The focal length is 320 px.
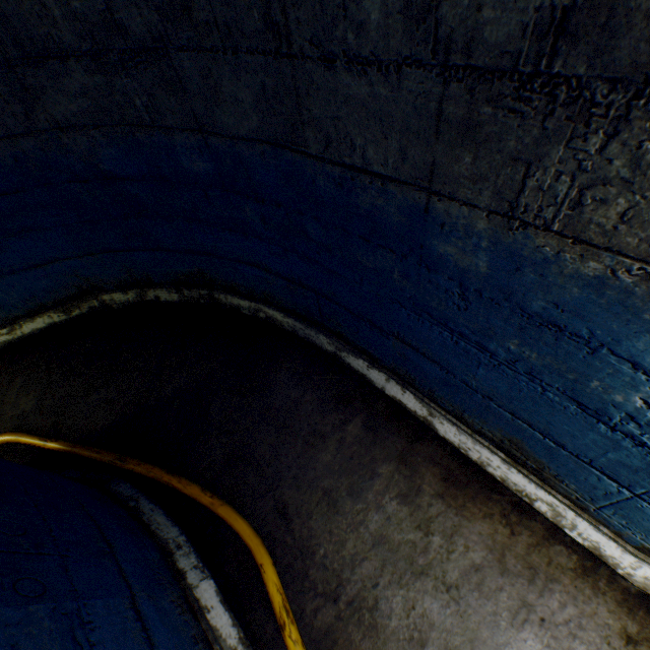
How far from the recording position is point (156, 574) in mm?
1613

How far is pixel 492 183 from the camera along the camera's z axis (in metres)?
0.93

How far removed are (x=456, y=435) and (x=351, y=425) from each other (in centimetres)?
68

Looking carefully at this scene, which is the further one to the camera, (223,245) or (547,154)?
(223,245)

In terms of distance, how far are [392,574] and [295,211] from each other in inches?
79.8

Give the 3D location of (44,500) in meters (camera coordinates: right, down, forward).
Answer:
(-1.22, 0.76, 1.41)

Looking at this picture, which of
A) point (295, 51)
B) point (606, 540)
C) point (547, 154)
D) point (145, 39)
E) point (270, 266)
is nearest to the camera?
point (547, 154)

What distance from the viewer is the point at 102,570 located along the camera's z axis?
1.32m

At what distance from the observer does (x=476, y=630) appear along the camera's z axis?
5.18 feet

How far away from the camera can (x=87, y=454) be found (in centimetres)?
237

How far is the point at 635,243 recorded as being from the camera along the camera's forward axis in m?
0.78

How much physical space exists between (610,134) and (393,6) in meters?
0.61

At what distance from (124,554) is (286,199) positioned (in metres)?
1.90

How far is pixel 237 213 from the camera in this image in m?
2.12

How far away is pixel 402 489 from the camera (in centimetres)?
199

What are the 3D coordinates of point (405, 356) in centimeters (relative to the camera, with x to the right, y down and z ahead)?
(49, 20, 198)

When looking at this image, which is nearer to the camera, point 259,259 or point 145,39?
point 145,39

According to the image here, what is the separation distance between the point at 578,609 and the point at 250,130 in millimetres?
2780

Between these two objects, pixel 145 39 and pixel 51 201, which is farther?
pixel 51 201

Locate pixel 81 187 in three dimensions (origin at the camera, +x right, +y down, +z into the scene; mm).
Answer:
(-1818, -1029, 2430)

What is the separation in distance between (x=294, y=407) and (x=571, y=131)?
7.02 feet

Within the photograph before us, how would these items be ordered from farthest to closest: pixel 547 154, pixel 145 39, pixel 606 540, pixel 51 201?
pixel 51 201 → pixel 606 540 → pixel 145 39 → pixel 547 154

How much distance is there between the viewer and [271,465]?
2.19 m
